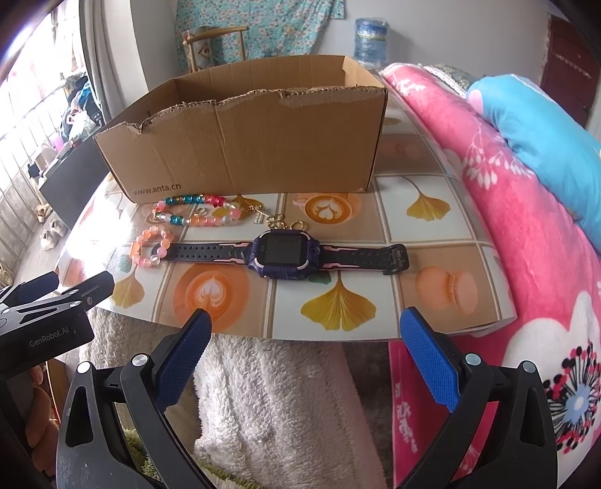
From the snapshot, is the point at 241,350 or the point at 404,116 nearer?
the point at 241,350

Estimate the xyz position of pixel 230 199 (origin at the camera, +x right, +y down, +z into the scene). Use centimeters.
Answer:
(-7.6, -4.7, 22.0)

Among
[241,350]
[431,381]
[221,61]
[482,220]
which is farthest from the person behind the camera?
[221,61]

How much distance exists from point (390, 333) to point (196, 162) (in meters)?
0.21

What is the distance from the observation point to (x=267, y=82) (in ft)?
0.94

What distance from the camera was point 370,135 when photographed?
6.52 inches

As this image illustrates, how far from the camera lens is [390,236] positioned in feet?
0.61

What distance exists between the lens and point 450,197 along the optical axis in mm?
206

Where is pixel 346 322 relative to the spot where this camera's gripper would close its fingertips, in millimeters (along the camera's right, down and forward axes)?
(26, 15, 18)

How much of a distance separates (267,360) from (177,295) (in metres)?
0.09

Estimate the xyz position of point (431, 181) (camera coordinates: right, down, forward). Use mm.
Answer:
(138, -71, 222)

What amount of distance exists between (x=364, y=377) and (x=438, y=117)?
61.4 centimetres

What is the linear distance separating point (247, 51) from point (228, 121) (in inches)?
68.28

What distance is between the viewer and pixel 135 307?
152 millimetres

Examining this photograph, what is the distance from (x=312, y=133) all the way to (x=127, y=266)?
0.693ft

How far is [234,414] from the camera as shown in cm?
12.1

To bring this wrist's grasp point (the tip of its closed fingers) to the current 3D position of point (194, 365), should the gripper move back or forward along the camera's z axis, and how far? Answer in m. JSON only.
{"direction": "back", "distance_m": 0.045}

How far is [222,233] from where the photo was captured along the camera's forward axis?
195 millimetres

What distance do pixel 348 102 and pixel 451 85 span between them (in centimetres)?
57.1

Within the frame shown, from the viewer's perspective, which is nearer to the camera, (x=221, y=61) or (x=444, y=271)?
(x=444, y=271)

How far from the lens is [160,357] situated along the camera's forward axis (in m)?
0.07

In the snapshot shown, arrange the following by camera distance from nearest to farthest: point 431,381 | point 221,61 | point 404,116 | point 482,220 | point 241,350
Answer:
point 431,381 → point 241,350 → point 482,220 → point 404,116 → point 221,61

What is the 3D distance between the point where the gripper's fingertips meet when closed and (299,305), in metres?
0.03

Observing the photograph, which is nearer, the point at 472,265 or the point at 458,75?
the point at 472,265

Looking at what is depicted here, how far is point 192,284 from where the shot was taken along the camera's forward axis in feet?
0.55

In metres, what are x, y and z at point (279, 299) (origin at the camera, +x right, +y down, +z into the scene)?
(-0.019, 0.038, 0.159)

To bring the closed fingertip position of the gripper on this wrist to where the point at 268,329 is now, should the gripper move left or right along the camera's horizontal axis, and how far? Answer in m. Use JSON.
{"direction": "left", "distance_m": 0.027}
